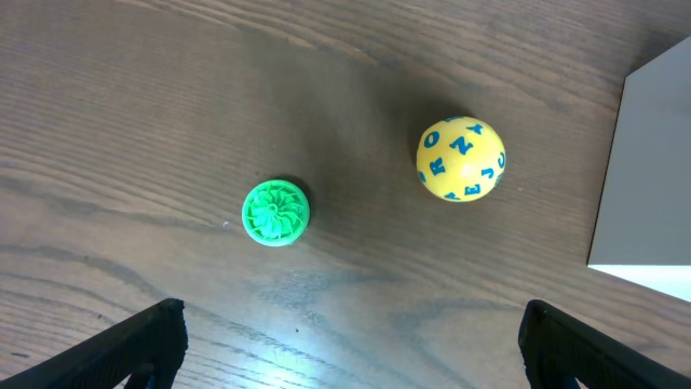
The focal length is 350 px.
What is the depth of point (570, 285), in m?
0.290
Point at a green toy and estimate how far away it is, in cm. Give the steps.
Location: (276, 205)
Edge pixels: (242, 212), (309, 212)
Size in pixels = 309 - 242 = 67 px
Physical size: about 5.1 cm
Distance = focal length * physical size / size in pixels = 350 * 5.1 / 67 = 26.6 cm
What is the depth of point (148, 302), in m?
0.279
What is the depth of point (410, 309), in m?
0.283
